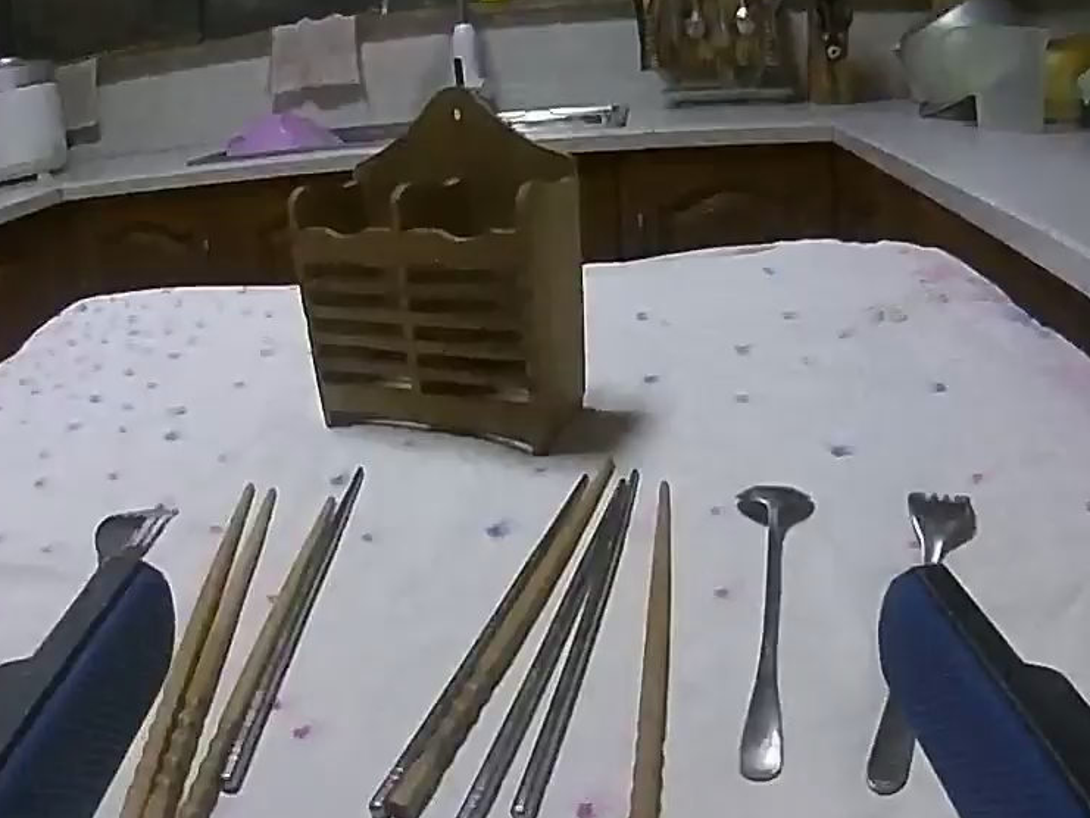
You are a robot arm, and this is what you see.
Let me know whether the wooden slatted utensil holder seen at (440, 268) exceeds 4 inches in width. yep
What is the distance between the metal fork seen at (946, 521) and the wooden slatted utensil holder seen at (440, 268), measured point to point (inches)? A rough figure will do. ~11 inches
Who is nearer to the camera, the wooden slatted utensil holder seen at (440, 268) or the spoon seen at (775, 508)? the spoon
